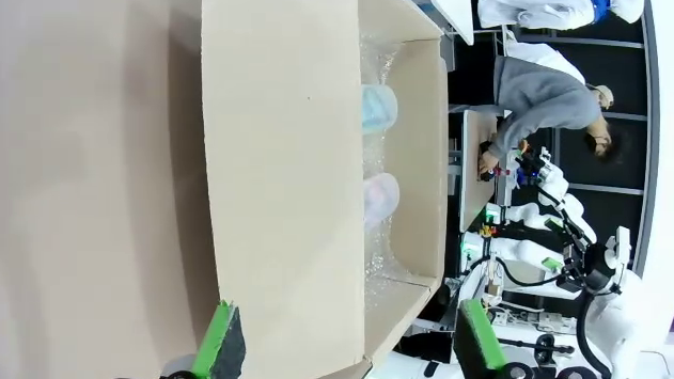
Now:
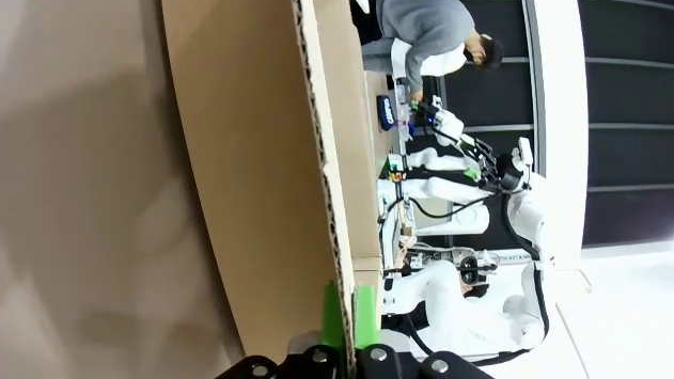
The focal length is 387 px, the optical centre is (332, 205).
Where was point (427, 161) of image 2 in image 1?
[527, 218]
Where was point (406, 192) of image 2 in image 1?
[494, 251]
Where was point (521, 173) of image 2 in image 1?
[613, 271]
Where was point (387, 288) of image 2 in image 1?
[428, 374]
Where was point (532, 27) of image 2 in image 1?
[653, 83]
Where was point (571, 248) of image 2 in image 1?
[659, 330]
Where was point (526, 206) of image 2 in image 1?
[610, 311]
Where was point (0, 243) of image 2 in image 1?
out of view
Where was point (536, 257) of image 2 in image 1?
[607, 376]
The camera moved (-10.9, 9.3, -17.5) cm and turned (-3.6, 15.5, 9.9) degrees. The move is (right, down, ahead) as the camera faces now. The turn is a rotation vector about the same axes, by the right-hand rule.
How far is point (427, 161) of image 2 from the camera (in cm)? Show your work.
Match in image 1: (527, 218)
Lens distortion: too large to triangulate
Estimated depth ≈ 291.5 cm
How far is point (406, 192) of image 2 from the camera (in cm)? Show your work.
Match in image 1: (494, 251)
Lens distortion: too large to triangulate
Estimated depth ≈ 226.3 cm
